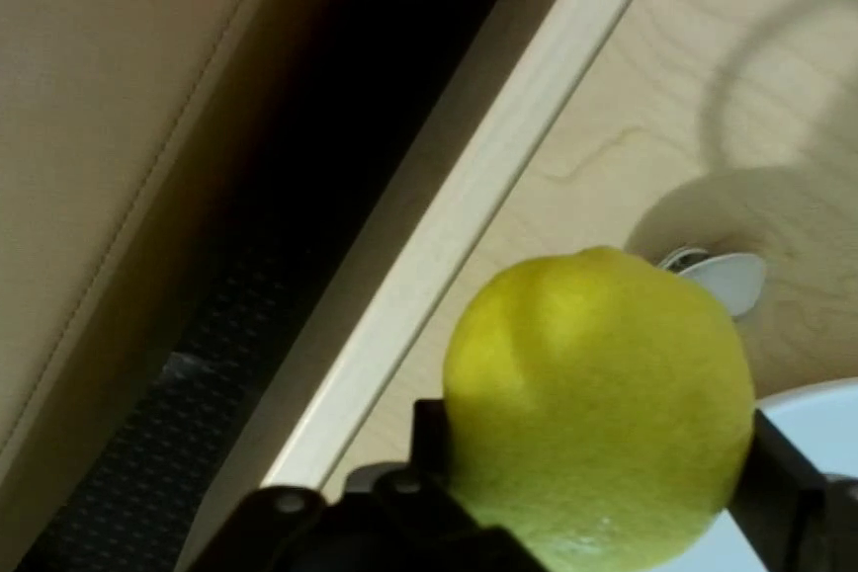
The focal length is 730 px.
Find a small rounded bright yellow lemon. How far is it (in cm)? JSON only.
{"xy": [600, 394], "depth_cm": 14.0}
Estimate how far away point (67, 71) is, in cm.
22.4
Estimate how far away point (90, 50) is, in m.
0.22
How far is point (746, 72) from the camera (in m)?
0.23
